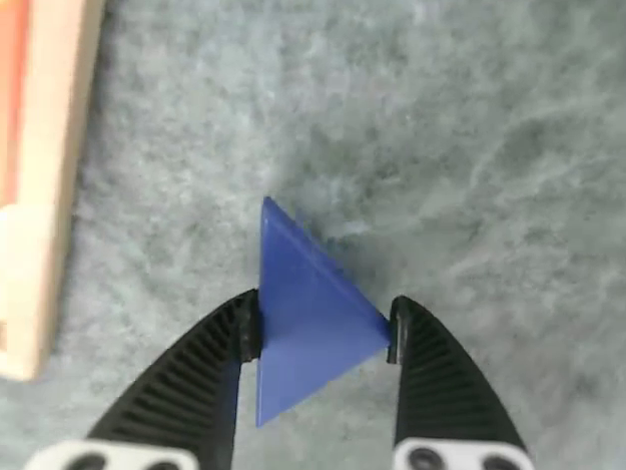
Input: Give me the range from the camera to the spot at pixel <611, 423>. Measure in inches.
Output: About 5.9 in.
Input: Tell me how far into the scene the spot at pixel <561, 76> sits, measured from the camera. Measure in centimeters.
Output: About 10.1 cm.
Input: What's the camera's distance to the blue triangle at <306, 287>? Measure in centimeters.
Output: Around 11.3 cm.
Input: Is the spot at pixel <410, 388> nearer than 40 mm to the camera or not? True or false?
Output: false
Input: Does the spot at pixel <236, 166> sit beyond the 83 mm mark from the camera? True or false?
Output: true
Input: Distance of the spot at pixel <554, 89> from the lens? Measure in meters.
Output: Looks like 0.102 m.
